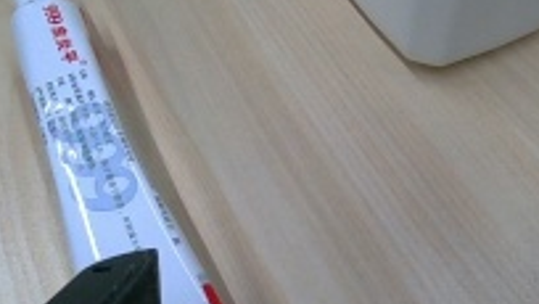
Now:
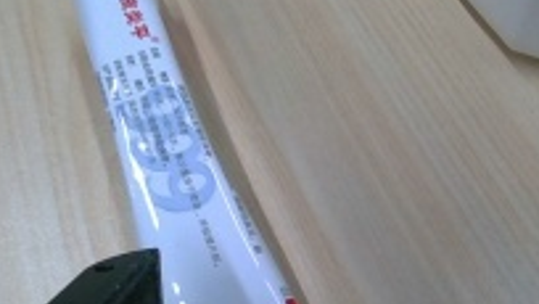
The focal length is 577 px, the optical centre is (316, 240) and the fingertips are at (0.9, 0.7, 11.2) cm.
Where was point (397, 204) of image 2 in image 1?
[309, 199]
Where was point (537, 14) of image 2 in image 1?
[423, 21]
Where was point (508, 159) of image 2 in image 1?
[409, 155]
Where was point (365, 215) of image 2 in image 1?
[280, 209]
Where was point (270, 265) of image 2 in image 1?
[189, 254]
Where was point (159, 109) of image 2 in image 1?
[86, 122]
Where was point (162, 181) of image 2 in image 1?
[89, 185]
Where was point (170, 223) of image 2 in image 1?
[96, 221]
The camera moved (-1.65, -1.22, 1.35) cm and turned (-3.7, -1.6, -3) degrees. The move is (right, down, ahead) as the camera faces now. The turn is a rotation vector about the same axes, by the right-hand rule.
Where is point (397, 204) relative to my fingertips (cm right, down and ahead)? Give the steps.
Same point in image 1: (309, 199)
Lens distortion: small
With the camera's turn undone = (309, 199) rotated by (3.7, 1.6, 3) degrees = (328, 161)
Disparity in x = 328 - 397 = -69 px
Pixels from centre = 328 - 316 = 12 px
Depth = (focal length × move right - pixels from centre × move ahead) / disparity = (577 × (-1.65) - 12 × 1.35) / (-69) = (-952.05 - 16.2) / (-69) = -968.25 / (-69) = 14.0 cm
Right of the camera = (x - centre x) × depth / focal length = (397 - 316) × 14.0 / 577 = 2.0 cm
Down from the camera = (y - centre y) × depth / focal length = (204 - 240) × 14.0 / 577 = -0.9 cm
Offset = (right, down, depth) - fingertips = (2.0, -0.9, 14.0) - (0.9, 0.7, 11.2) = (1.1, -1.6, 2.8) cm
If I closed now, would that point be between the fingertips? no
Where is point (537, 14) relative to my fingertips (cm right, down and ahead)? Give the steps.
Same point in image 1: (423, 21)
Lens distortion: small
With the camera's turn undone = (423, 21) rotated by (3.7, 1.6, 3) degrees = (456, -18)
Disparity in x = 456 - 537 = -81 px
Pixels from centre = 456 - 316 = 140 px
Depth = (focal length × move right - pixels from centre × move ahead) / disparity = (577 × (-1.65) - 140 × 1.35) / (-81) = (-952.05 - 189) / (-81) = -1141.05 / (-81) = 14.1 cm
Right of the camera = (x - centre x) × depth / focal length = (537 - 316) × 14.1 / 577 = 5.4 cm
Down from the camera = (y - centre y) × depth / focal length = (14 - 240) × 14.1 / 577 = -5.5 cm
Offset = (right, down, depth) - fingertips = (5.4, -5.5, 14.1) - (0.9, 0.7, 11.2) = (4.5, -6.2, 2.9) cm
If I closed now, would that point be between the fingertips? no
